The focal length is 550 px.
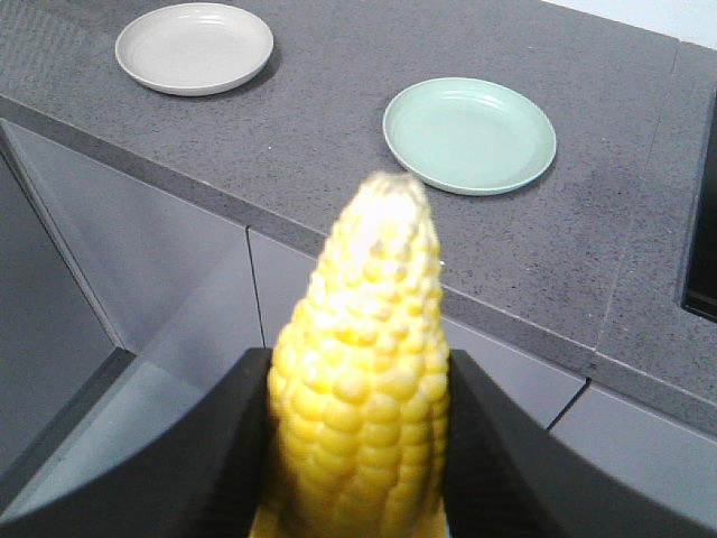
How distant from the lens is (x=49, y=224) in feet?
3.054

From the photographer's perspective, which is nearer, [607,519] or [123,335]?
[607,519]

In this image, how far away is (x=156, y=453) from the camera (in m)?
0.078

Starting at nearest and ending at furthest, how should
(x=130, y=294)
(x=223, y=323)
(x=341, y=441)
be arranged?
(x=341, y=441) < (x=223, y=323) < (x=130, y=294)

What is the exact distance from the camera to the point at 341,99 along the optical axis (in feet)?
2.351

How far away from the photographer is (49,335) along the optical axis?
42.52 inches

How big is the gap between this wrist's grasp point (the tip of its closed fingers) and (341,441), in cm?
2.4

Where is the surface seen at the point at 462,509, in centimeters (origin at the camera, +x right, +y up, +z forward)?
(1.8, -4.6, 9.9)

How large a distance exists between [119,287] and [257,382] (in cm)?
98.2

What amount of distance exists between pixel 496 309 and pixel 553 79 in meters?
0.402

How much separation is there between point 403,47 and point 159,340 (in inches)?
28.49

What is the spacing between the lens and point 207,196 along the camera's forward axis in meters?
0.631

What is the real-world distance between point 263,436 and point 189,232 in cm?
65.9

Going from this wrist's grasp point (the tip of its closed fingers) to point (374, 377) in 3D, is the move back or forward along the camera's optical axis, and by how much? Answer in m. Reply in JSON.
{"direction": "back", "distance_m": 0.022}

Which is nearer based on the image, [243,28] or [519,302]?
[519,302]

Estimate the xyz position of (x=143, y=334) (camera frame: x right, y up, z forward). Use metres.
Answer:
(-0.433, -0.171, 1.120)

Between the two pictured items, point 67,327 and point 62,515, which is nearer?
point 62,515

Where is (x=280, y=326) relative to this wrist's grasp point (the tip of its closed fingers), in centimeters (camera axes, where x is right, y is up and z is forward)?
(-11.3, -8.2, 68.2)

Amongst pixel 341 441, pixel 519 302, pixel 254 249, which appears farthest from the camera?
pixel 254 249

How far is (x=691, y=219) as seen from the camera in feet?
2.011

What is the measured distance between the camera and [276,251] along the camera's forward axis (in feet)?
2.152

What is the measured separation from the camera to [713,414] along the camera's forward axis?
48.5 centimetres

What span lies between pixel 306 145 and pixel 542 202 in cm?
27.9

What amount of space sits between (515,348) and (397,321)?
0.493 m

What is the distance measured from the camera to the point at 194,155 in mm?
642

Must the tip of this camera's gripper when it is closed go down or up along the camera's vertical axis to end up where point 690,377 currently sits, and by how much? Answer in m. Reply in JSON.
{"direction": "down", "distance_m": 0.082}

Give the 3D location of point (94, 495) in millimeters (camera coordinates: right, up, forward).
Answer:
(-31, -29, 66)
